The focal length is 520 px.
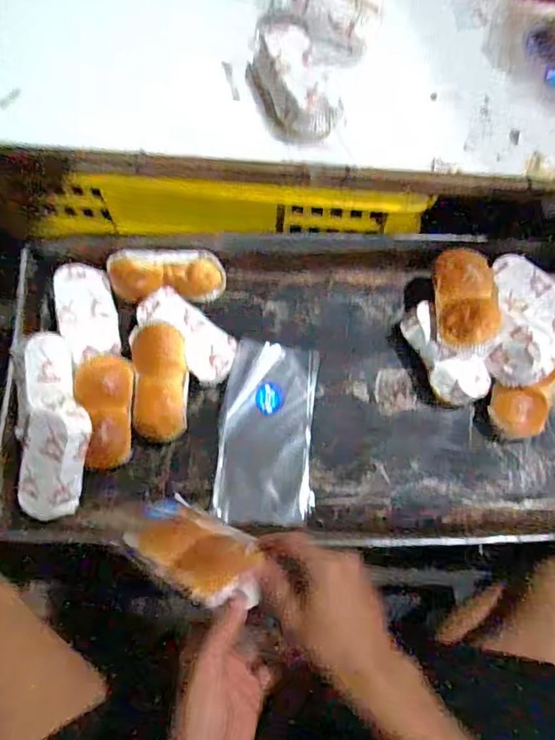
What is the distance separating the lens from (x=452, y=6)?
706 millimetres

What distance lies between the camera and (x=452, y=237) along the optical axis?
0.661m

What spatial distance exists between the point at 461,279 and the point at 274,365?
0.260 meters

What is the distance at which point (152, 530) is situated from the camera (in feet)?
1.559

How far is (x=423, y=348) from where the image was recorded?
659 mm

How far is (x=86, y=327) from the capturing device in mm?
661

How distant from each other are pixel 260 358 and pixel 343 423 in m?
0.135

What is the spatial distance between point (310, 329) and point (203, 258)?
0.168 m

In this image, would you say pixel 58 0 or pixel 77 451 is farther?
pixel 58 0

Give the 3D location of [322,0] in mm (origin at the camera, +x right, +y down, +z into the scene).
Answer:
(53, -430, 606)

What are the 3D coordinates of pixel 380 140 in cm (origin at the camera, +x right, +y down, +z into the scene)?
(12.5, -27.7, 63.0)

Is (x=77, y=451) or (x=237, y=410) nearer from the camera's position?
(x=77, y=451)

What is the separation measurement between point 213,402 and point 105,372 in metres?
0.141

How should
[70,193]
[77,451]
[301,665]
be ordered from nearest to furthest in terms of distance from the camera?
[301,665], [77,451], [70,193]

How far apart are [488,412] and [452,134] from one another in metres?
0.347

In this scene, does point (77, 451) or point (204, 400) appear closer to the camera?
point (77, 451)

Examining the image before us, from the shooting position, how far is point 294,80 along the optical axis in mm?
585

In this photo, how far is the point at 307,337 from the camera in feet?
2.292

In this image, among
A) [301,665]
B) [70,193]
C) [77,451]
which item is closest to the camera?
[301,665]

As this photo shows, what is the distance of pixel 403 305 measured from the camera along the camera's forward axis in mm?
711

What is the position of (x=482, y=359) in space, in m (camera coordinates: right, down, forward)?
(0.259, -0.013, 0.658)

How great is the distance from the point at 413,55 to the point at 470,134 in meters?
0.144

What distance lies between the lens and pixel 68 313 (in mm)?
660
